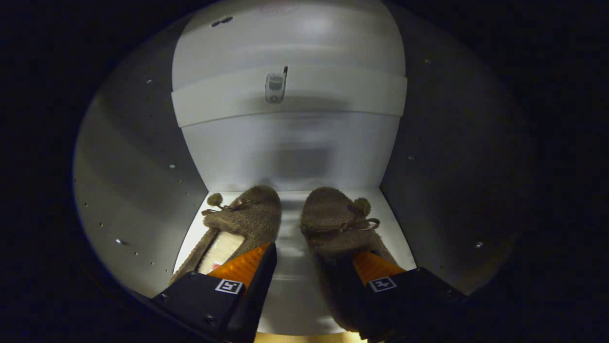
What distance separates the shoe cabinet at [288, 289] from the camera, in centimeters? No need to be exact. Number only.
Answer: 14
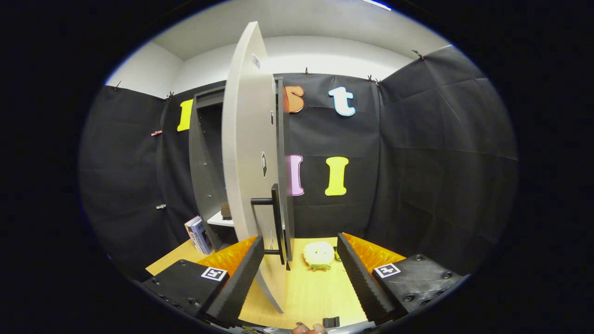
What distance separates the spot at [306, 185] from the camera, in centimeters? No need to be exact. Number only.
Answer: 105
